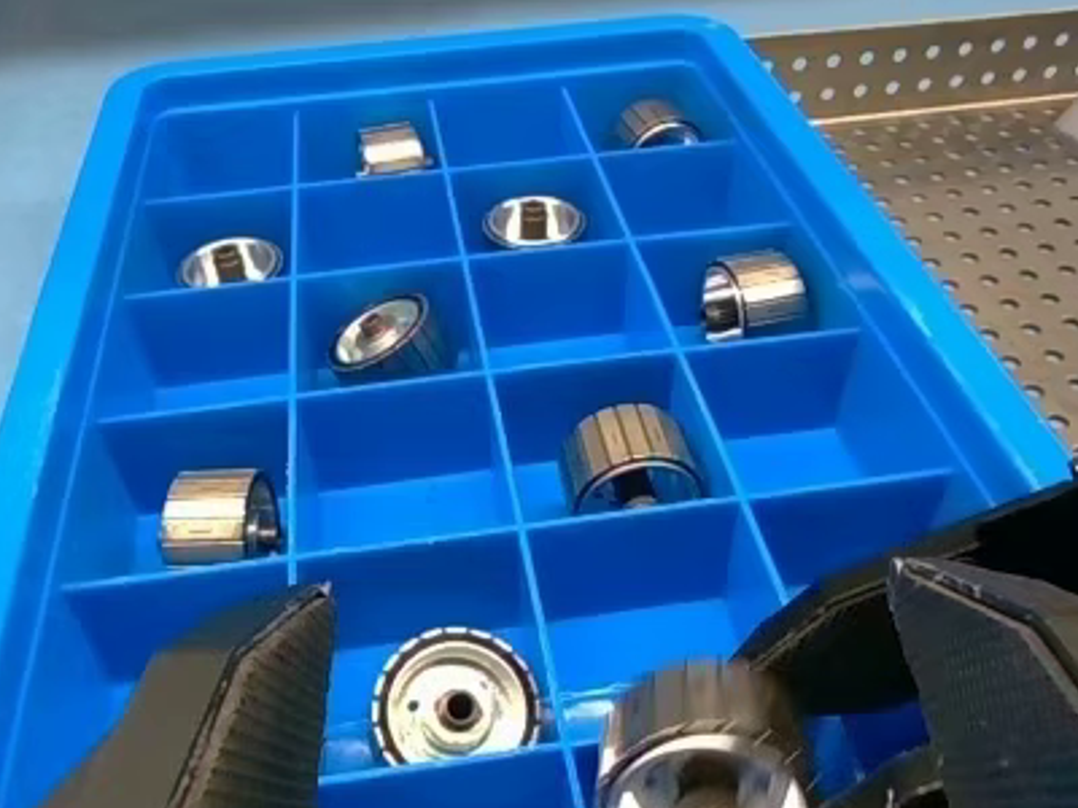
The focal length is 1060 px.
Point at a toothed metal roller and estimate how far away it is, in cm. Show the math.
Position in the image: (755, 292)
Edge pixels: (700, 305), (802, 280)
Size in the image = √((802 − 700)² + (305 − 280)²) = 105 px
Physical size ≈ 3.0 cm
Distance = focal length × physical size ÷ size in the image = 1060 × 3.0 ÷ 105 = 30.3 cm
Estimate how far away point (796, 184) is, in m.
0.316
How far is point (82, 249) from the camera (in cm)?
28.7
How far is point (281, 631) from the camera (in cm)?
8.9
